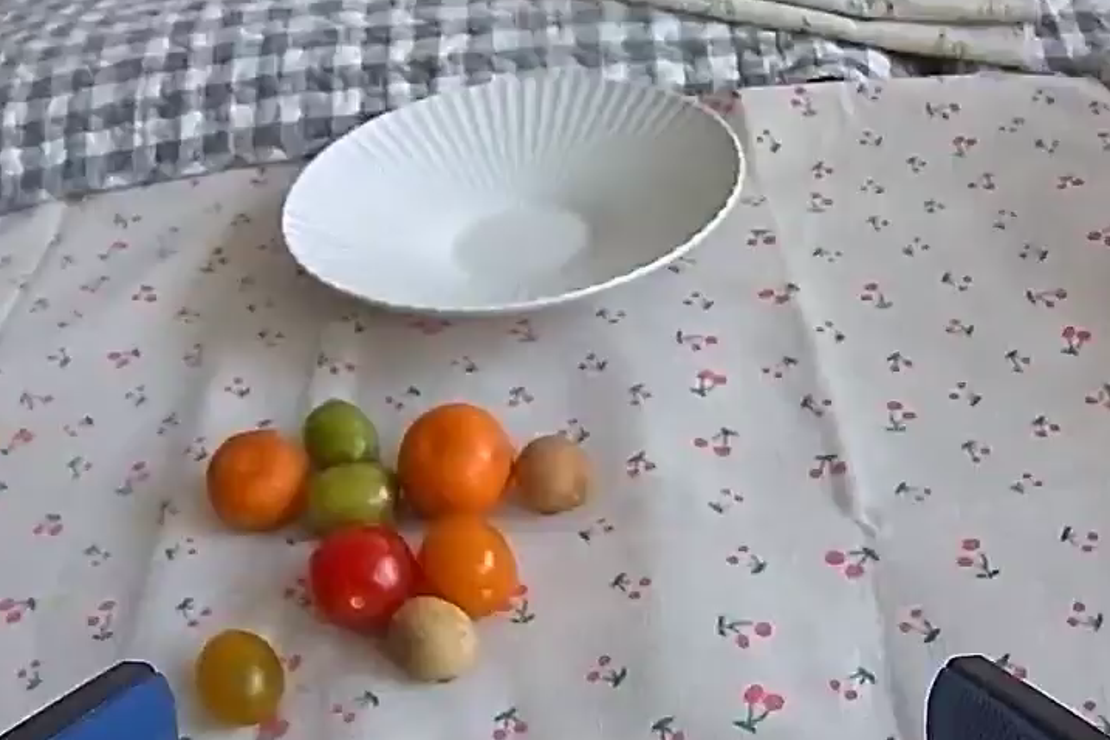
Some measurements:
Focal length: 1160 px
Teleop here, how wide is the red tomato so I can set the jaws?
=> About 3.6 cm, judging by the image.
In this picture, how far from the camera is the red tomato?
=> Depth: 37.2 cm.
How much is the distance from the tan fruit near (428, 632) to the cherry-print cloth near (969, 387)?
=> Around 23.2 cm.
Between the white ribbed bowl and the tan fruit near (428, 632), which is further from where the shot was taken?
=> The white ribbed bowl, it's more distant.
